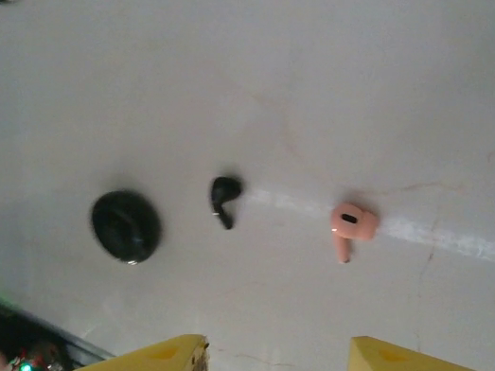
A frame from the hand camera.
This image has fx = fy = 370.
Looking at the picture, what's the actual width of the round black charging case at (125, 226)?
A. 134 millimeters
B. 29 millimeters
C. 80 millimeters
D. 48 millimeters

D. 48 millimeters

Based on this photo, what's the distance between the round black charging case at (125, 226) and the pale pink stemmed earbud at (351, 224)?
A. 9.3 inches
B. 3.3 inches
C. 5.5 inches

C. 5.5 inches

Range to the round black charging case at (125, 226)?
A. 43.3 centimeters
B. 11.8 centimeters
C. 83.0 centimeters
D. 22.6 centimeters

D. 22.6 centimeters

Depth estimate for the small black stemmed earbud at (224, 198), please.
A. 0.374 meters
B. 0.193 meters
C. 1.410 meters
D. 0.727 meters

B. 0.193 meters

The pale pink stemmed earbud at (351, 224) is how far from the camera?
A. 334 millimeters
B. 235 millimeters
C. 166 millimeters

C. 166 millimeters

